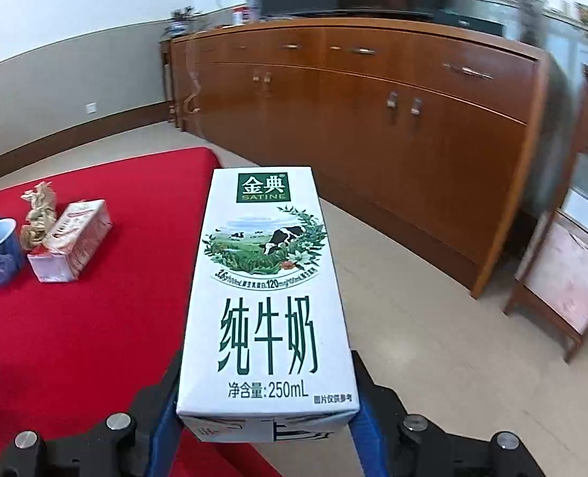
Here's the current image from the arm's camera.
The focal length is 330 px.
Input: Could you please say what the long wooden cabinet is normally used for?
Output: Storing things
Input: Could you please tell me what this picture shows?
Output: A black gripper is holding a white and green carton upright in a room with a red-covered table and a long wooden cabinet.
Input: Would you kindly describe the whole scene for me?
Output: In the foreground, a gripper holds a white carton with green Chinese lettering and a picture of a cow. To the left is a table with a red cloth, on which a small red and white box, a beige figure-like item and a blue item are resting. Behind them, a brown wooden cabinet with metal handles stands on a pale floor.
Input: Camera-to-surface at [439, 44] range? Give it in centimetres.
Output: 75 cm.
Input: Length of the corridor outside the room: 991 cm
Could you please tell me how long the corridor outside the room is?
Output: The corridor outside the room is 991 cm long.
